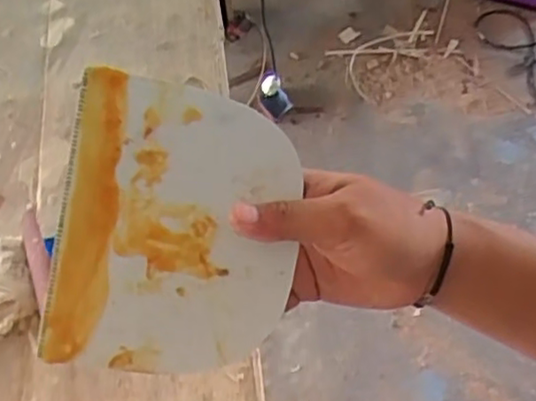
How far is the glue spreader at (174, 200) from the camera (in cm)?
34.3
